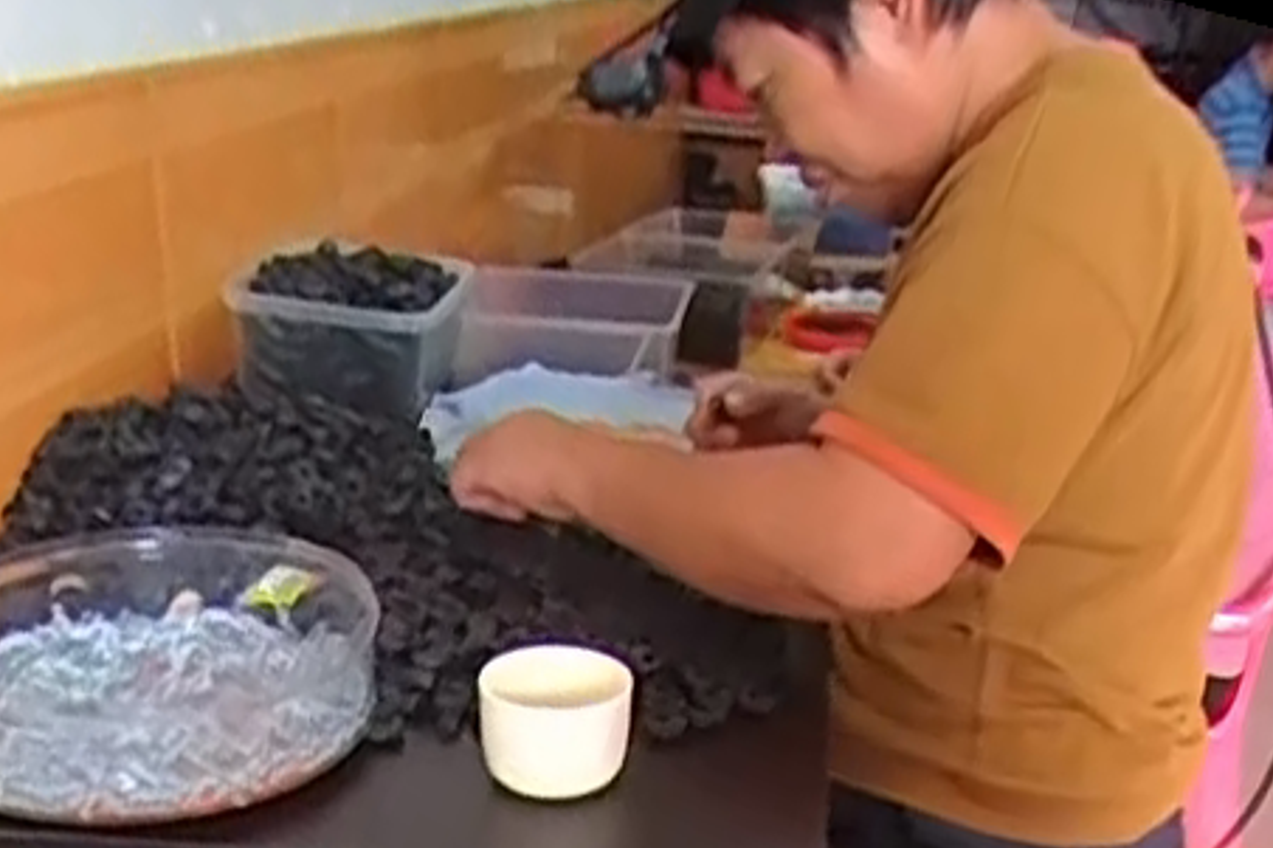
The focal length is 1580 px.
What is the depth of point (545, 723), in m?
0.700
